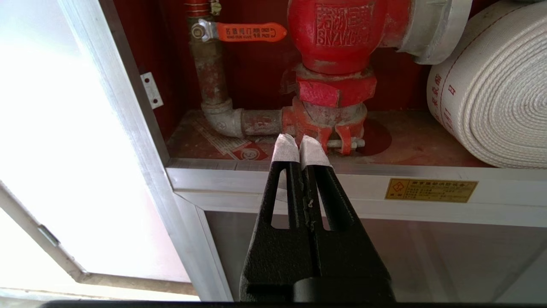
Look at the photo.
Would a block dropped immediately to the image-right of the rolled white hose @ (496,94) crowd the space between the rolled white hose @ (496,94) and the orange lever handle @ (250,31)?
No.
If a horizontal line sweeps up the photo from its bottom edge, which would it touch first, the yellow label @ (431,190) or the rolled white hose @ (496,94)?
The yellow label.
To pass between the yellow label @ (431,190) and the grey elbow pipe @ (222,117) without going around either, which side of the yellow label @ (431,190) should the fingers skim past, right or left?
Left.
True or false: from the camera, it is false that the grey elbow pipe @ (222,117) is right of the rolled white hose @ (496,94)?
True.
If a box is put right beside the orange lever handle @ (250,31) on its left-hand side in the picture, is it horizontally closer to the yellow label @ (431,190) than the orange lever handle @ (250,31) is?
No.
